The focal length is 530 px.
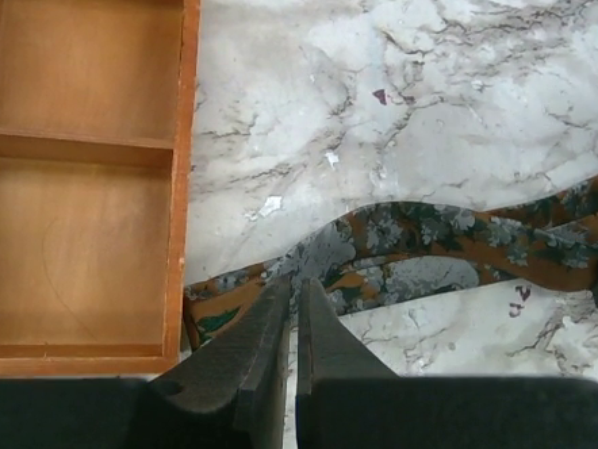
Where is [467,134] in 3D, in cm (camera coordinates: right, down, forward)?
(9.6, -5.1, 29.8)

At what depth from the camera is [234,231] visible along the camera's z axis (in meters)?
0.261

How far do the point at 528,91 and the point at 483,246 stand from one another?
108 millimetres

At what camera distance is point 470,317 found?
28.5 cm

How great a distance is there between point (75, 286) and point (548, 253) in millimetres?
232

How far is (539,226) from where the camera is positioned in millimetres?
294

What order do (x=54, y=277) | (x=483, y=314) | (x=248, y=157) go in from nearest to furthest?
1. (x=54, y=277)
2. (x=248, y=157)
3. (x=483, y=314)

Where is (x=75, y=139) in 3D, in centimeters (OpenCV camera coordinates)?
(-8.5, -3.2, 20.5)

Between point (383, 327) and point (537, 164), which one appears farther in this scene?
point (537, 164)

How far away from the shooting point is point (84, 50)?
9.87 inches

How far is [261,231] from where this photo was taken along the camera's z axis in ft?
0.865

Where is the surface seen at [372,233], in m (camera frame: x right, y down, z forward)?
(0.038, 0.004, 0.269)

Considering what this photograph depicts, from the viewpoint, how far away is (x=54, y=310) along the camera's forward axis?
237mm

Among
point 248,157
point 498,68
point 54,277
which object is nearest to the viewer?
point 54,277

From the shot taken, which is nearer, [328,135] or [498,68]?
[328,135]

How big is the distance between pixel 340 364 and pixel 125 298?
0.590 feet

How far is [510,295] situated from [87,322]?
8.64 inches

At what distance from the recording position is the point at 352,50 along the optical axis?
0.287m

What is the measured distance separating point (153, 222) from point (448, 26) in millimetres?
199

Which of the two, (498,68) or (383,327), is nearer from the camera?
(383,327)

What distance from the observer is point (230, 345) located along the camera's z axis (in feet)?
0.313

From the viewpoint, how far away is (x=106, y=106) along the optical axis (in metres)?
0.251

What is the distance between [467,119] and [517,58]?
0.055 metres
